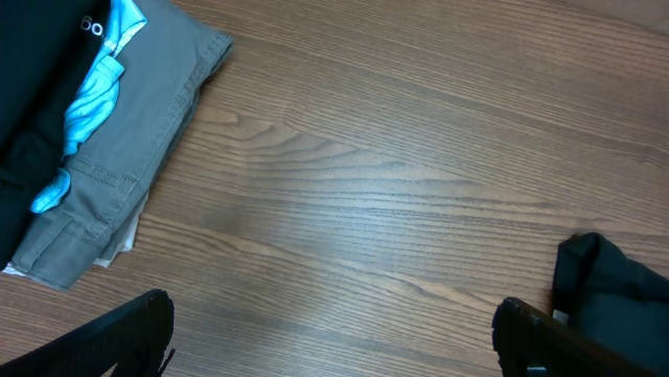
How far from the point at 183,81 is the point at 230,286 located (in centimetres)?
19.7

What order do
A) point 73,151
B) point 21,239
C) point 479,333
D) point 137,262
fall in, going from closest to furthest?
point 21,239
point 73,151
point 137,262
point 479,333

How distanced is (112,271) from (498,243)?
0.402 metres

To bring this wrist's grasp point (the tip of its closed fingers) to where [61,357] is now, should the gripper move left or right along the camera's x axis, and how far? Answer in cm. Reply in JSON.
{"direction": "left", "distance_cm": 4.7}

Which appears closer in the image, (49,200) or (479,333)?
(49,200)

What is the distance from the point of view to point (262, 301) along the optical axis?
341 mm

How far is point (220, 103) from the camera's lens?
1.175 ft

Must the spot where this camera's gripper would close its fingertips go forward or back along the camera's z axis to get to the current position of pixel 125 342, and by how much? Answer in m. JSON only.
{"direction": "back", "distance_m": 0.020}

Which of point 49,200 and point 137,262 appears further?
point 137,262

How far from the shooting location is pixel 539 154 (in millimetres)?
397

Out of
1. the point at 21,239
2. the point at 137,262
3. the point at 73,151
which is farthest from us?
the point at 137,262

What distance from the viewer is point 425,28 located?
39.7cm

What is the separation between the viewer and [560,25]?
0.419 m

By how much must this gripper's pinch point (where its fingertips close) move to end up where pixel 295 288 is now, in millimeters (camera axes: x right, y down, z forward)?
(-40, 67, 251)

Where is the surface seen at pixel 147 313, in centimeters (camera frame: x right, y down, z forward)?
(-4.6, 3.0, 8.3)

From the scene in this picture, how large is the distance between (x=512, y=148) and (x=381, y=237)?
18.8 cm

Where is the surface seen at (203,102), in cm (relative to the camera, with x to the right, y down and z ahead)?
(-13.9, -9.2, 35.6)

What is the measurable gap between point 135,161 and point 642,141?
0.564m

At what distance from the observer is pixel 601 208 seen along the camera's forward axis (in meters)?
0.398

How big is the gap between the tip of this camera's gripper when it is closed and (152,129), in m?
0.257

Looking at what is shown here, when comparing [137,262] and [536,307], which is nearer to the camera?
[137,262]

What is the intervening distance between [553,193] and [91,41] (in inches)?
18.94

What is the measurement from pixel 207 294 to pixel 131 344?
28.0 cm

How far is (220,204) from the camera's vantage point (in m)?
0.346

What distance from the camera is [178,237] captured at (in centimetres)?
33.8

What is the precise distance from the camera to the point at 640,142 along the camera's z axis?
0.415 m

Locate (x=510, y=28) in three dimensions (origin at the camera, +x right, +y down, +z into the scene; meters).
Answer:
(0.213, -0.196, 0.410)
